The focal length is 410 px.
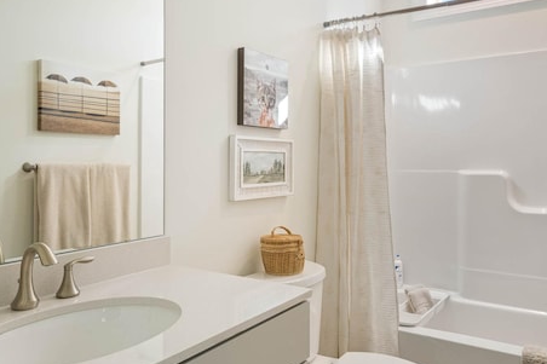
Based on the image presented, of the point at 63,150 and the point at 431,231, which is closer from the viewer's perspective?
the point at 63,150

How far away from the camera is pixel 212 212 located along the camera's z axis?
62.5 inches

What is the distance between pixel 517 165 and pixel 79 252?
2.33 m

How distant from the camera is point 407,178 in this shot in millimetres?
2721

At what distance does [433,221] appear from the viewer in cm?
260

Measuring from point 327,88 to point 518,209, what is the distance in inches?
53.1

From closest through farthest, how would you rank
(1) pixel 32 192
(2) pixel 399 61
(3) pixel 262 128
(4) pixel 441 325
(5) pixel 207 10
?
1. (1) pixel 32 192
2. (5) pixel 207 10
3. (3) pixel 262 128
4. (4) pixel 441 325
5. (2) pixel 399 61

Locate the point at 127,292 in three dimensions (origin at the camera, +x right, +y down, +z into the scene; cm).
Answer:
(-37, 28, 109)

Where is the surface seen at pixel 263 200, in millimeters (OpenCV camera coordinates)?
(-42, 81, 1843)

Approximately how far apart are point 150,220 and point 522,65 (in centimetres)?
226

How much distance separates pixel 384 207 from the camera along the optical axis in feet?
6.57

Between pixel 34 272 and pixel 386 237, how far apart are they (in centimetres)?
148

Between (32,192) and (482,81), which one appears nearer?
(32,192)

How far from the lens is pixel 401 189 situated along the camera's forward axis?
274 cm

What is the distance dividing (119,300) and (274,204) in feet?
3.15

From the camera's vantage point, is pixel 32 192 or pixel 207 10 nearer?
pixel 32 192

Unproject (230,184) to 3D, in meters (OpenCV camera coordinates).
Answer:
(-0.17, 0.01, 1.65)

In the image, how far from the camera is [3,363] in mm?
843

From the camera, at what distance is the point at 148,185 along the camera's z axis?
1.35 meters

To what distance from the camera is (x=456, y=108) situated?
2.55 metres

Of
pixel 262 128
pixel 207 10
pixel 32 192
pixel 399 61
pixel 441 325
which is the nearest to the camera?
pixel 32 192

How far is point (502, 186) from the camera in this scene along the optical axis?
7.80ft

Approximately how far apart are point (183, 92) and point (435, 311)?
5.84 ft
